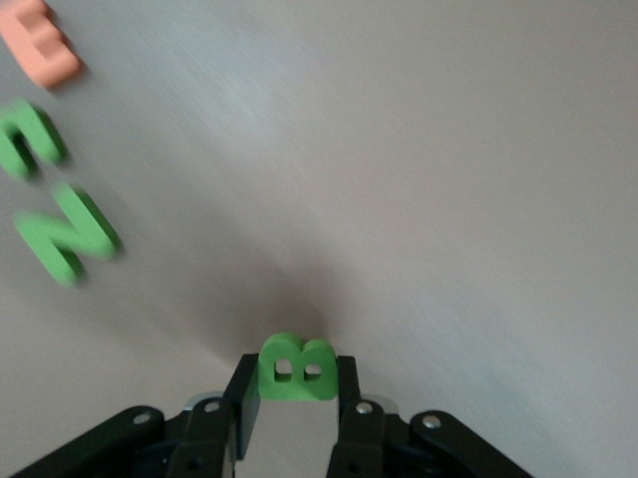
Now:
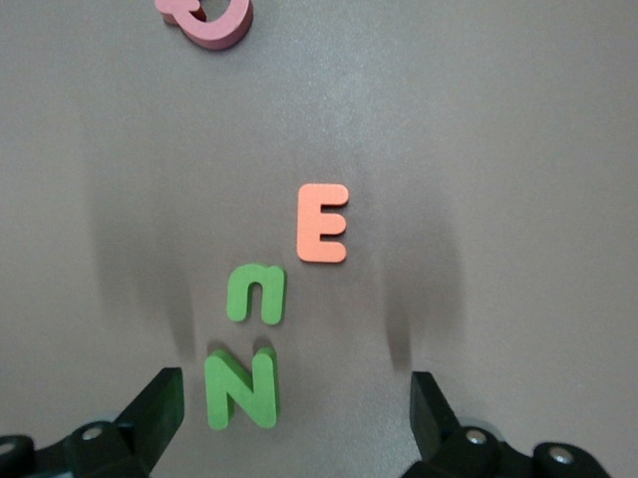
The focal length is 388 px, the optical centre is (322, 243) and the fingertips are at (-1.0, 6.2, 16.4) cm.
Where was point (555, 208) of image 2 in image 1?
out of view
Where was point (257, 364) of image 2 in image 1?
[67, 207]
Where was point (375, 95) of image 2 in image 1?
out of view
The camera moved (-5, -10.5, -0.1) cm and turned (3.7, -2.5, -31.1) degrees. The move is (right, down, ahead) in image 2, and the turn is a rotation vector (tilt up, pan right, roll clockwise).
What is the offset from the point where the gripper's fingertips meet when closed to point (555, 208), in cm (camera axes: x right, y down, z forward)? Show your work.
Same point in image 1: out of view, so can't triangulate
Depth by eye ≈ 16.0 cm
Right of the camera = (x − centre x) × depth / focal length = (555 − 322) × 16.0 / 388 = 9.6 cm
Down from the camera = (y − centre y) × depth / focal length = (208 − 243) × 16.0 / 388 = -1.4 cm
Offset = (right, down, depth) − fingertips = (9.6, -1.4, 16.0) − (-1.0, 6.2, 16.4) = (10.6, -7.6, -0.4) cm
Is that point where the fingertips would close? no
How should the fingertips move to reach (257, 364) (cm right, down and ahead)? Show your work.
Same point in image 1: (67, 207)
Lens distortion: small
With the camera's turn undone = (67, 207) rotated by (-3.7, 2.5, 31.1) degrees = (139, 114)
Parallax in y = 114 − 364 = -250 px
Pixels from centre = 114 − 243 = -129 px
Depth = (focal length × move down − pixels from centre × move ahead) / parallax = (388 × (-10.5) − (-129) × (-0.1)) / (-250) = (-4074 − 12.9) / (-250) = -4086.9 / (-250) = 16.3 cm
Right of the camera = (x − centre x) × depth / focal length = (257 − 322) × 16.3 / 388 = -2.7 cm
Down from the camera = (y − centre y) × depth / focal length = (364 − 243) × 16.3 / 388 = 5.1 cm
Offset = (right, down, depth) − fingertips = (-2.7, 5.1, 16.3) − (-1.0, 6.2, 16.4) = (-1.7, -1.1, -0.1) cm
Is that point where the fingertips would close? maybe
